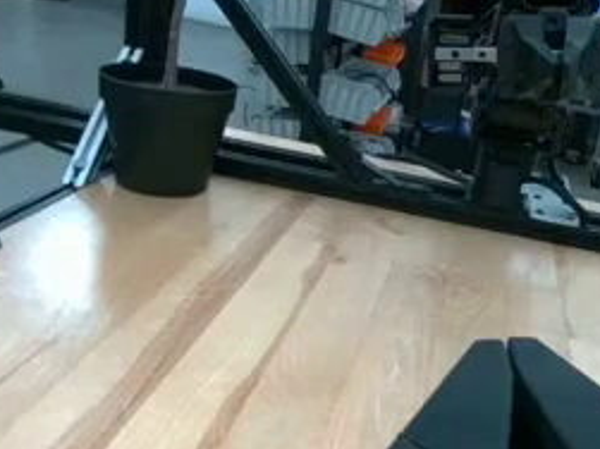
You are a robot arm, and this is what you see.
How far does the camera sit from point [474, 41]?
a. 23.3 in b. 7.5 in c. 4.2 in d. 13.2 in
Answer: a.
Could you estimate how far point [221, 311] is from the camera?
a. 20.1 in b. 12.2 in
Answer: a.
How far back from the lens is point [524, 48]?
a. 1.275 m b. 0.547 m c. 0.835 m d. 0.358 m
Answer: b.
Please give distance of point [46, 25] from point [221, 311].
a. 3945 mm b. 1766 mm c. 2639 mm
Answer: a.
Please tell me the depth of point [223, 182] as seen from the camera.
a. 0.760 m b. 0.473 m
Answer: a.
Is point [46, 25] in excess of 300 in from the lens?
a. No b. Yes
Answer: a.
